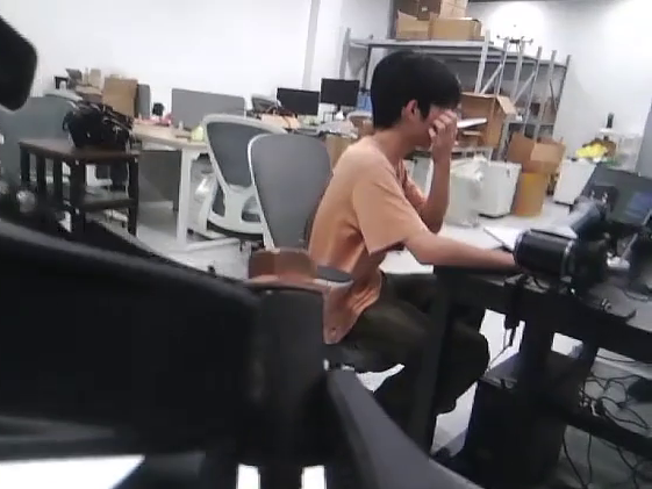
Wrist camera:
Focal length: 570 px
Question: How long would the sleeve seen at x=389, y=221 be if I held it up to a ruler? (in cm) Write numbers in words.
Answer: Nineteen centimetres.

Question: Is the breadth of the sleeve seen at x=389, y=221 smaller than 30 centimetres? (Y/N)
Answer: Y.

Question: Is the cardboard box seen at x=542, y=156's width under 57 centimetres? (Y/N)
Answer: Y.

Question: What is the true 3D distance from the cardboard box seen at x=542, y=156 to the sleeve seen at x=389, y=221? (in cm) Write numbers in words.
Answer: Five hundred forty-nine centimetres.

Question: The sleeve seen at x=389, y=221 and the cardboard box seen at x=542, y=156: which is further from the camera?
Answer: The cardboard box.

